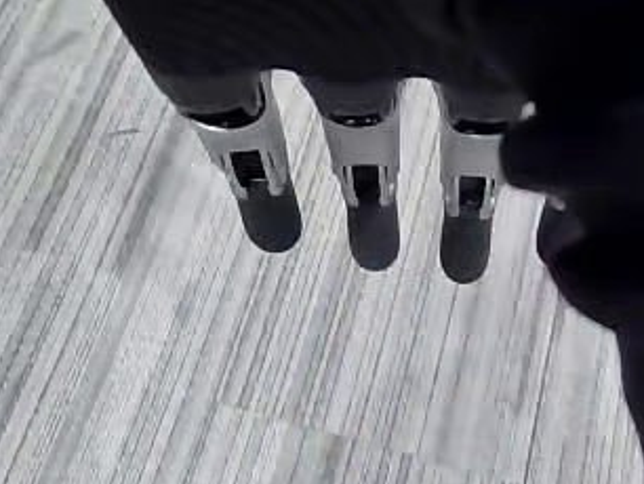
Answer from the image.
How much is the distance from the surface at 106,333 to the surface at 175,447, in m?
Around 0.124 m.

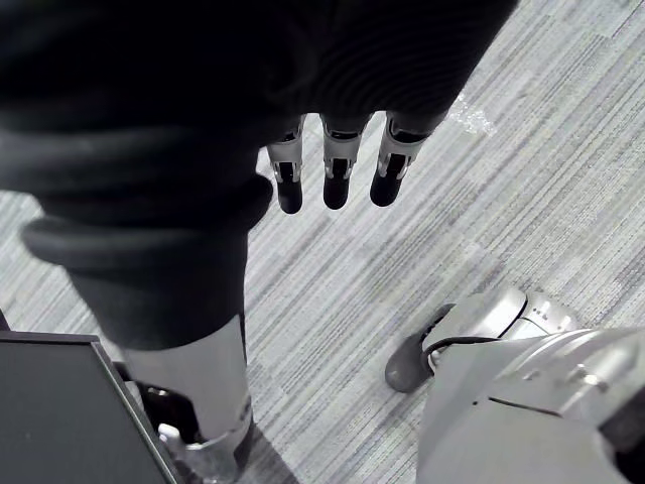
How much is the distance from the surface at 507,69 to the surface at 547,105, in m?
Around 0.106 m.

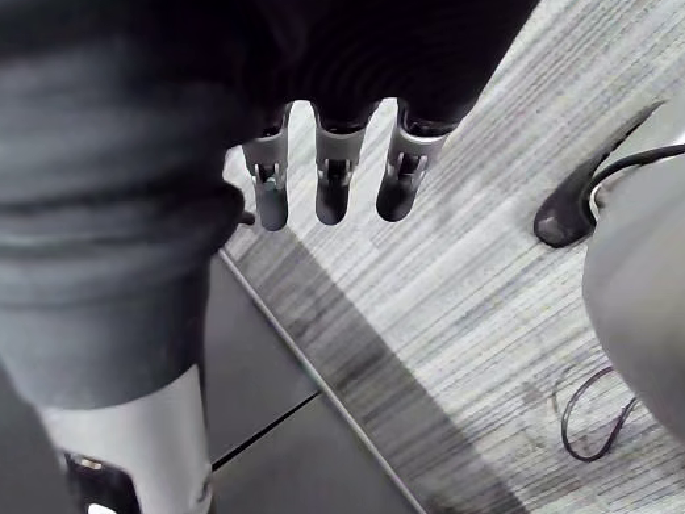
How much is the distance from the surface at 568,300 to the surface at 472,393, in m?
Around 0.183 m.

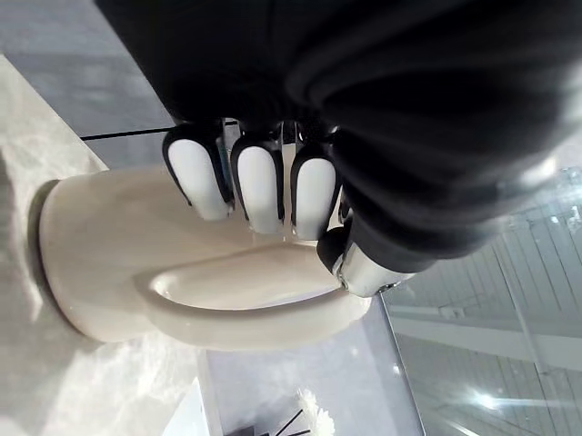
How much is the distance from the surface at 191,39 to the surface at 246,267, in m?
Around 0.099 m.

